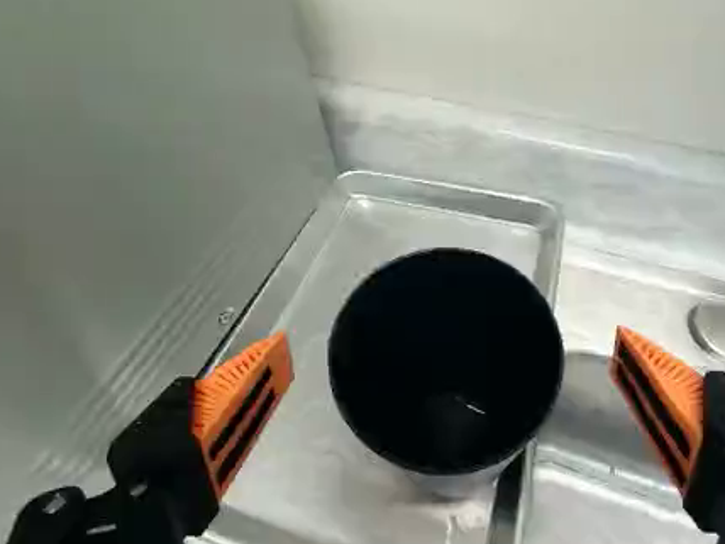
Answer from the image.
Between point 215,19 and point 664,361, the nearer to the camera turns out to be point 664,361.
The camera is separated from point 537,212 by 365 mm.
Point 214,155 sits 278 mm from the camera.
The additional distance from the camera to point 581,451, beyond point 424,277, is 77 mm.
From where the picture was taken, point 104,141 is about 216 mm away.
